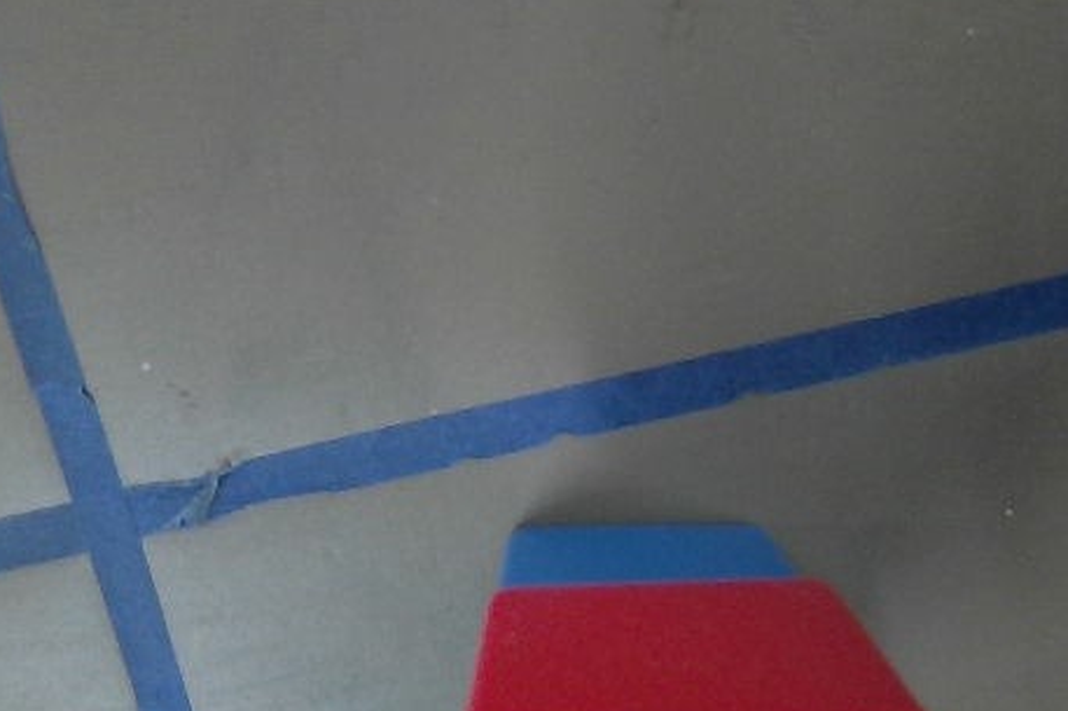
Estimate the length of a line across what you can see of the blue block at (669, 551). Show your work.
Physical size: about 4.8 cm
Endpoints: (504, 558), (775, 548)
Size in pixels = sqrt((775 - 504)^2 + (558 - 548)^2) = 271 px
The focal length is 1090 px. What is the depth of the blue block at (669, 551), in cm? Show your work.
Depth = focal length * physical size / size in pixels = 1090 * 4.8 / 271 = 19.3 cm
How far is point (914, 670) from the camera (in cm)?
21.1
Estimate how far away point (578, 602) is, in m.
0.148
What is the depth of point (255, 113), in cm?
18.8
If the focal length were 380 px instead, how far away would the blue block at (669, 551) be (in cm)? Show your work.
Depth = focal length * physical size / size in pixels = 380 * 4.8 / 271 = 6.7 cm
